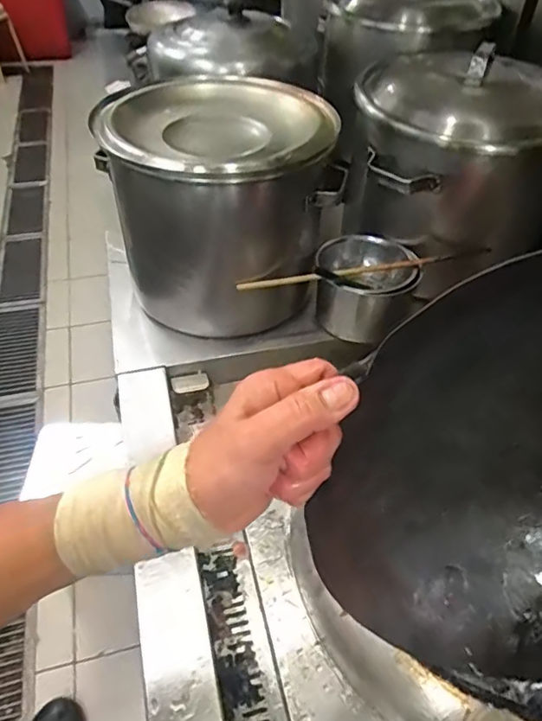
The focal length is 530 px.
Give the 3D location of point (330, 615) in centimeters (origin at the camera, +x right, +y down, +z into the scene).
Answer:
(6.9, 29.6, 61.6)

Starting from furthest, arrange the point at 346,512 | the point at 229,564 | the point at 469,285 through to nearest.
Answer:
the point at 229,564
the point at 346,512
the point at 469,285

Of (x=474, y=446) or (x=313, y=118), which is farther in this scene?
(x=313, y=118)

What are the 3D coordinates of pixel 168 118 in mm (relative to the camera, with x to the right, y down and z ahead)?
(-165, -390, 854)

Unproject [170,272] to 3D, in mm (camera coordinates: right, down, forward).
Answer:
(-173, -151, 914)

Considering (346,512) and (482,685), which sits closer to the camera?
(346,512)

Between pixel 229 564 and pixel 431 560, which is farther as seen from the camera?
pixel 229 564

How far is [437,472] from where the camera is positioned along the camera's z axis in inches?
19.44

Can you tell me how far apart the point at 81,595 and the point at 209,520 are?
1275mm

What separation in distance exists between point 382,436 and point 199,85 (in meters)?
0.750

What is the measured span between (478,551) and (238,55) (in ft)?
3.224

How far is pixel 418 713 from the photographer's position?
0.559 m

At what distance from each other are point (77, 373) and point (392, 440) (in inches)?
68.63

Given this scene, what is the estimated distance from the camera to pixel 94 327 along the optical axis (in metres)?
2.137

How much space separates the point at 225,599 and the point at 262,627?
5.8cm

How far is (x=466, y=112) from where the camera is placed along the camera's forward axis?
2.945 feet

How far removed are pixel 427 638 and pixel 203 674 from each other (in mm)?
245

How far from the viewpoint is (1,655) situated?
51.42 inches

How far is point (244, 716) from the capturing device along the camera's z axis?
60.6cm

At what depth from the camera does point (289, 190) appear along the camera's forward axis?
30.28 inches

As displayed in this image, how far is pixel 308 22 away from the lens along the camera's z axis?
4.630ft

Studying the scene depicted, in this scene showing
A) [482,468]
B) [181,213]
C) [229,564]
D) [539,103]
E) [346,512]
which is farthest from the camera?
[539,103]

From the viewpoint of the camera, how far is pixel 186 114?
884 millimetres
